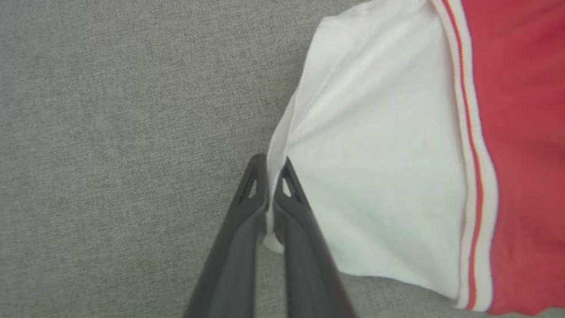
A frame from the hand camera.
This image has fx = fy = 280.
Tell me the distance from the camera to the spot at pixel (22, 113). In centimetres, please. 13.0 centimeters
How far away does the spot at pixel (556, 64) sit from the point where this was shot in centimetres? 15.4 centimeters
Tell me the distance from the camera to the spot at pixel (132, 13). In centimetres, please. 14.1 centimeters
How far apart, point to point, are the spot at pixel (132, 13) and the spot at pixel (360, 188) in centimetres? 15.4 centimeters
